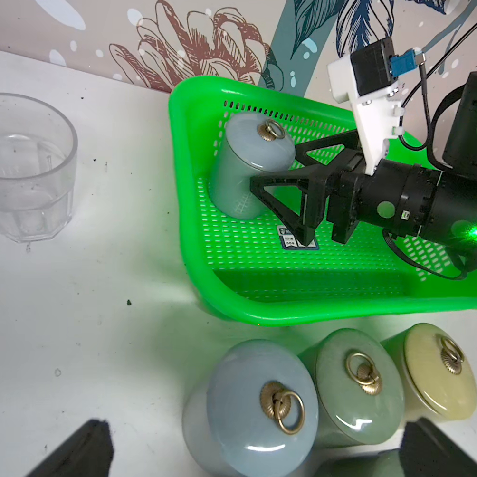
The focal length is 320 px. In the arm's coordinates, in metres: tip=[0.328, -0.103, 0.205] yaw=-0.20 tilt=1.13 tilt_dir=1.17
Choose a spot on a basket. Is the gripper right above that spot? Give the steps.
Basket: pixel (326, 306)
Going straight down, the gripper lands at: (160, 470)
Gap right in the image ≈ 0.099 m
Gap up in the image ≈ 0.101 m
Image right, in the arm's axes = (cos(yaw), sin(yaw)) = (cos(-0.20), sin(-0.20)) = (0.980, -0.199)
Image up, in the arm's axes = (-sin(yaw), cos(yaw)) = (0.199, 0.980)
Move = gap right * image right + gap up * image up = 0.099 * (0.980, -0.199) + 0.101 * (0.199, 0.980) = (0.117, 0.079) m
Target = tip + move = (0.328, -0.103) + (0.117, 0.079) = (0.445, -0.024) m
Length of the move = sqrt(0.117^2 + 0.079^2) = 0.141 m
Lined up (within 0.02 m)? 0.141 >= 0.02, so no
